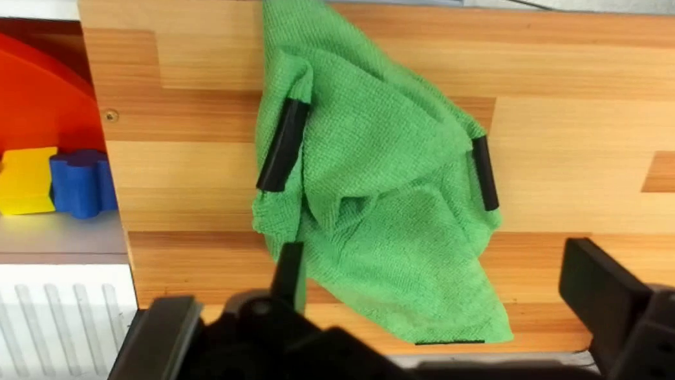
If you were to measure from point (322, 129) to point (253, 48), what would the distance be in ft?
0.190

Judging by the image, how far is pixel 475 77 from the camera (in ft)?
0.859

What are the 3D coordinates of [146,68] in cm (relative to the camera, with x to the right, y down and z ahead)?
(-10.1, -6.4, 25.8)

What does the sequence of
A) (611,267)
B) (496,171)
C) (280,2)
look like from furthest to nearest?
(496,171) > (280,2) > (611,267)

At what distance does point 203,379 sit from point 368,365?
0.150ft

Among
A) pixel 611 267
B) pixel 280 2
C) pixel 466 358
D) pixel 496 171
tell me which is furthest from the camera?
pixel 466 358

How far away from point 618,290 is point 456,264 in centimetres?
16.4

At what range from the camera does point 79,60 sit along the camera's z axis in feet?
1.034

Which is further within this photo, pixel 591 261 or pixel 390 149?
pixel 390 149

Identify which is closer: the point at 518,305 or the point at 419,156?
the point at 419,156

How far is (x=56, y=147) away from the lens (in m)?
0.368

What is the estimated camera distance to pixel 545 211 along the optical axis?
302 millimetres

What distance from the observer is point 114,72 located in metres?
0.259

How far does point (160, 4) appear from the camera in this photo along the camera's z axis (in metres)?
0.244

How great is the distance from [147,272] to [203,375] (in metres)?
0.227

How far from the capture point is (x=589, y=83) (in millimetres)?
265

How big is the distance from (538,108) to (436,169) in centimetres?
7.0

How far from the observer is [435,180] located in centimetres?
27.4

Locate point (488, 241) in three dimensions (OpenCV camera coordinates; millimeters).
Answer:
(101, 34, 311)

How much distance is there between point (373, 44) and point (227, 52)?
7.7 centimetres

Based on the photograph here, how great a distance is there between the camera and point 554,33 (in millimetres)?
252

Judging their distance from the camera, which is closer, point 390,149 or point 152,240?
point 390,149

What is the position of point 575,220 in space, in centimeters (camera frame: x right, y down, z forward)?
(15.6, 2.0, 30.6)
